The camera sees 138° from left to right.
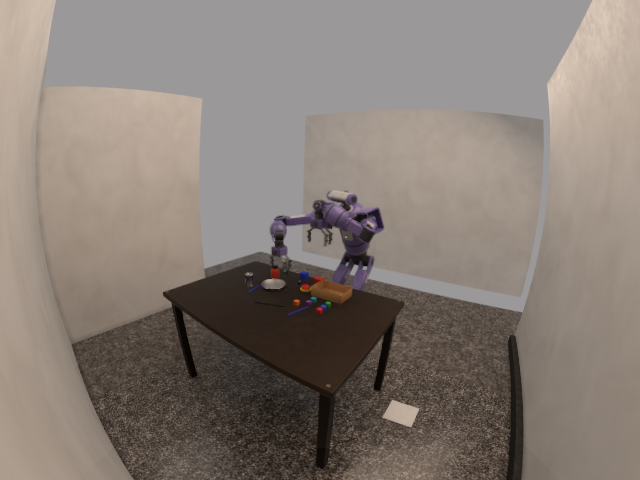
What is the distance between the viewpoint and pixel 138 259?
229.6 centimetres

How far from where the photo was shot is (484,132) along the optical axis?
3.019 metres

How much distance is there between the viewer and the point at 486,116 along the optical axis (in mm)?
2944

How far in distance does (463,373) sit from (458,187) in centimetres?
259.2

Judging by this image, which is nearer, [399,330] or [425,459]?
[425,459]

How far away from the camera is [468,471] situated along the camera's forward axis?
0.926 meters

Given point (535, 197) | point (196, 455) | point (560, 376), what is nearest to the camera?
point (560, 376)

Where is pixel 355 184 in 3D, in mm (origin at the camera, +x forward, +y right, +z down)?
(4300, 588, -920)

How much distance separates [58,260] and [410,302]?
386.9cm

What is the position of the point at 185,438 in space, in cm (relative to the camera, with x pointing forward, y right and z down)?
(114.5, -81.8, 120.7)

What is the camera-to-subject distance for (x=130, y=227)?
2.176m

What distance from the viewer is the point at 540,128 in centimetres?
253.0

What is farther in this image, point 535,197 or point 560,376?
point 535,197

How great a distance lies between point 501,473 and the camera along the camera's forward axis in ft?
2.743

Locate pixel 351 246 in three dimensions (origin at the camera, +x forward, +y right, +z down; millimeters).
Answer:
(2147, 257, 53)

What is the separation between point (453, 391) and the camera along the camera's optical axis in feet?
5.296

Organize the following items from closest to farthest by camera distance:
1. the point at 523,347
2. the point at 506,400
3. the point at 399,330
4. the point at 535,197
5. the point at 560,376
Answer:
the point at 560,376
the point at 506,400
the point at 523,347
the point at 399,330
the point at 535,197

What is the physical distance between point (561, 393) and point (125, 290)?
3.551 metres

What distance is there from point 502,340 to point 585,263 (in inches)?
63.50

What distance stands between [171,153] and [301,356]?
248.5cm

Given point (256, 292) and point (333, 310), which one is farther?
point (256, 292)

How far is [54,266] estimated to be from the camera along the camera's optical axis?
1509mm

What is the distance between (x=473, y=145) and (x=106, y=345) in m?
4.995
